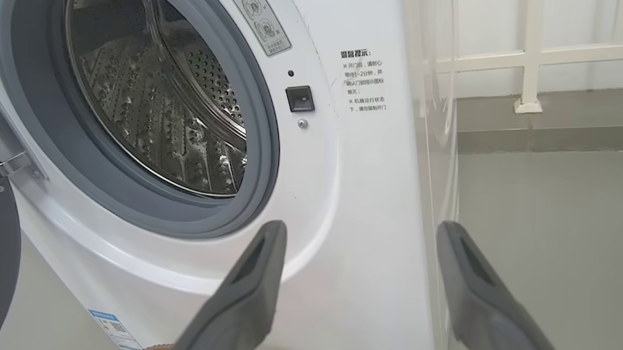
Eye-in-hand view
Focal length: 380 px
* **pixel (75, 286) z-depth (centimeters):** 61.4
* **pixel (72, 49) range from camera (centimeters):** 47.5
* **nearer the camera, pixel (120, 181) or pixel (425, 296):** pixel (425, 296)
